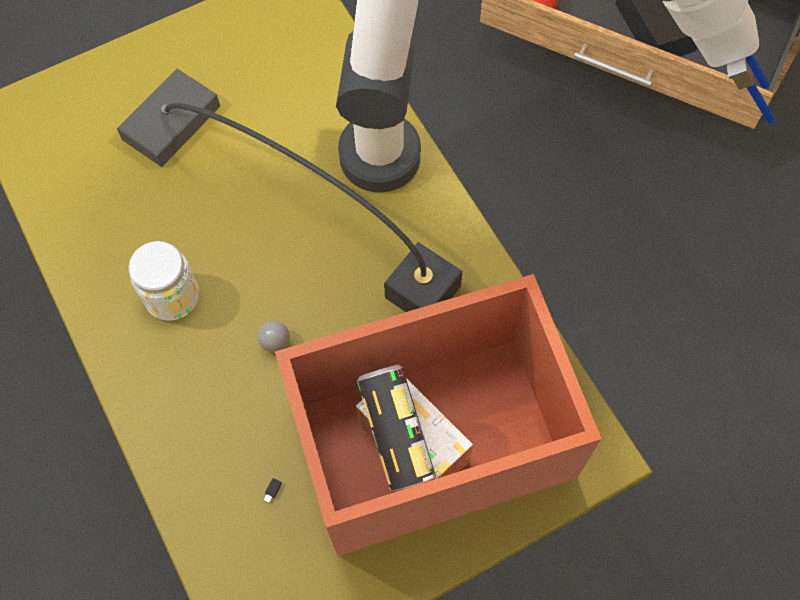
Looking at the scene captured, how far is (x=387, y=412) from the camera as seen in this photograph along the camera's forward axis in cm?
111.8

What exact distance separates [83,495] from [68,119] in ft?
2.837

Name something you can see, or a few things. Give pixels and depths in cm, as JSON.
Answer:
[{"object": "can", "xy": [396, 428], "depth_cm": 111.6}, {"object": "ball", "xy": [273, 336], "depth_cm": 127.1}]

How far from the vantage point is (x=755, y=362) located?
210.7 centimetres

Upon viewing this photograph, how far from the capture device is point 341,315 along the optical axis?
4.340ft

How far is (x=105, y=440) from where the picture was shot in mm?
2057

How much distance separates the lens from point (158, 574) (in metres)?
1.952

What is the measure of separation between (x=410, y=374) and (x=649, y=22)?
1091 millimetres

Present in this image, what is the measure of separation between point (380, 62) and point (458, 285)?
12.19 inches

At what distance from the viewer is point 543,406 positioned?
4.079 feet

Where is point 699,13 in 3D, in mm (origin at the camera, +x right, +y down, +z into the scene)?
(296, -283, 1021)

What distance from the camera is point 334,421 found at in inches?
49.75

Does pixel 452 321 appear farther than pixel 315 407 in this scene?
No

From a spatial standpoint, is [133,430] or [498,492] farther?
[133,430]

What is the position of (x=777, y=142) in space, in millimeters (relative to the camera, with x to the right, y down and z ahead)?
(846, -353, 2314)

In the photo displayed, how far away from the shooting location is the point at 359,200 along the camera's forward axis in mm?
1233

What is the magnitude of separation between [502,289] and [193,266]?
43.7cm
